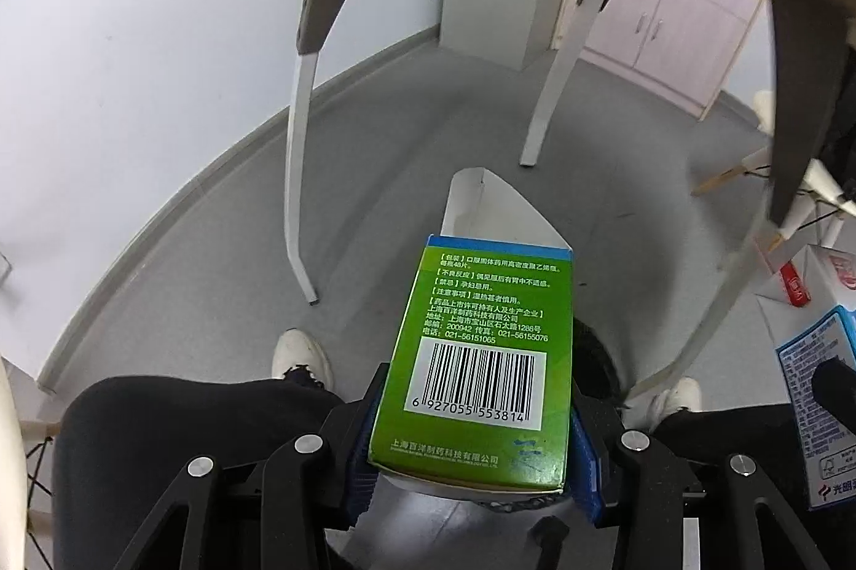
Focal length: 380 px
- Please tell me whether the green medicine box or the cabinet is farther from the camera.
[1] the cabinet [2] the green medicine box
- 1
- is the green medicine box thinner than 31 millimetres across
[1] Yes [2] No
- 2
